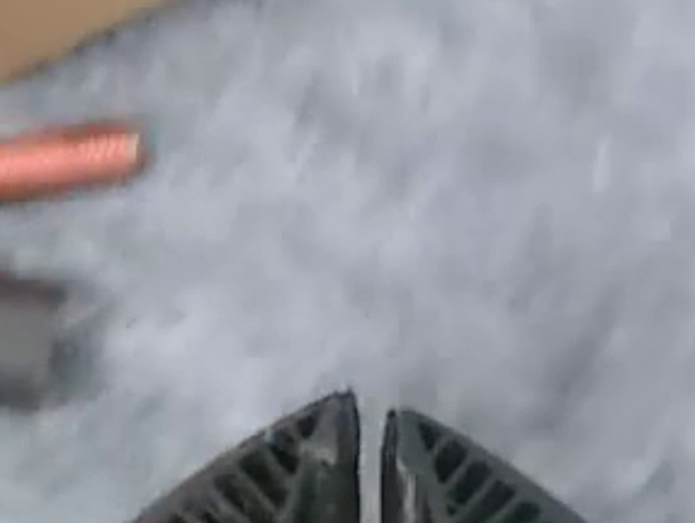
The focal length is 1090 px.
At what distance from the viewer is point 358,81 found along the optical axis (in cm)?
19.1

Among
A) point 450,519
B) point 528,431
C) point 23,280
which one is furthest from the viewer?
point 528,431

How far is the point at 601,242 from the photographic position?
194mm

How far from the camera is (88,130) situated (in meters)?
0.169

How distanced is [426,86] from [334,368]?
5.5 centimetres

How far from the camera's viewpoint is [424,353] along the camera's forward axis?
0.587ft

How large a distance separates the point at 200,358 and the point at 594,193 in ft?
0.254

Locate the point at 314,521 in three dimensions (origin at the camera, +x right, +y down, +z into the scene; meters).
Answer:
(-0.003, 0.027, 0.114)

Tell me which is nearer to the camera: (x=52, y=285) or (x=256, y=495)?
(x=256, y=495)

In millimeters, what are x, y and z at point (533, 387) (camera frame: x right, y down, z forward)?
(31, 21, 182)

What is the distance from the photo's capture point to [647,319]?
7.54 inches

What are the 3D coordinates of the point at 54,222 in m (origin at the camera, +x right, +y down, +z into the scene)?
(-0.044, -0.006, 0.170)

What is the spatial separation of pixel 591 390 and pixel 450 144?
49 millimetres

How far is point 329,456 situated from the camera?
0.114 meters

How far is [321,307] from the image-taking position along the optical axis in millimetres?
177

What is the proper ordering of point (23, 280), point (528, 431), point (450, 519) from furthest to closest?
point (528, 431)
point (23, 280)
point (450, 519)

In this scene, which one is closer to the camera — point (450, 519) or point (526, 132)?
point (450, 519)

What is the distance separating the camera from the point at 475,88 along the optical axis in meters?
0.197

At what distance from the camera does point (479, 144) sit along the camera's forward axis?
0.194m

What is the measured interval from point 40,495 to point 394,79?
0.089 meters

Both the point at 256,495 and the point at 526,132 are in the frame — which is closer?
the point at 256,495

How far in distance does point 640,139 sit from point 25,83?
109mm

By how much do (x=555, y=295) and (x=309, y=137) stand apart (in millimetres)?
50
